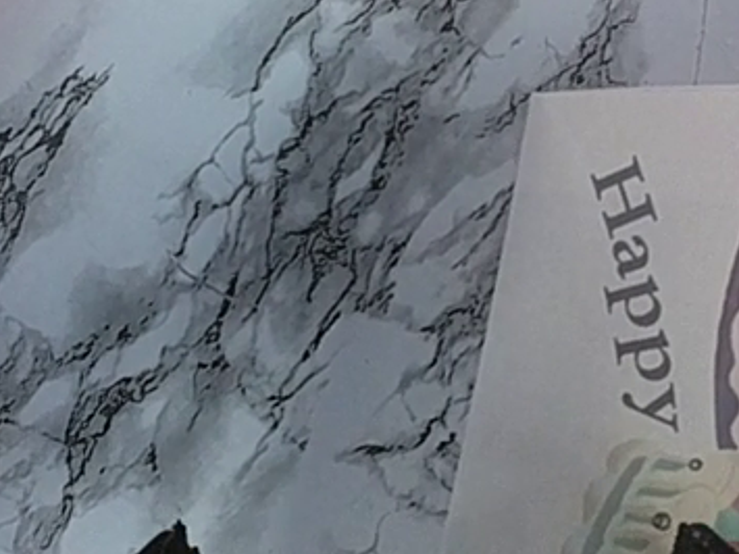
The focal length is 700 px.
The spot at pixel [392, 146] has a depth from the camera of 203 mm.
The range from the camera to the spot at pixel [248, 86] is 200 mm.
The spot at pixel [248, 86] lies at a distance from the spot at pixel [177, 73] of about 22 mm.
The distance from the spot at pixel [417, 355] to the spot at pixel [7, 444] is 127 mm.
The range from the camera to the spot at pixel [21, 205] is 194 mm.
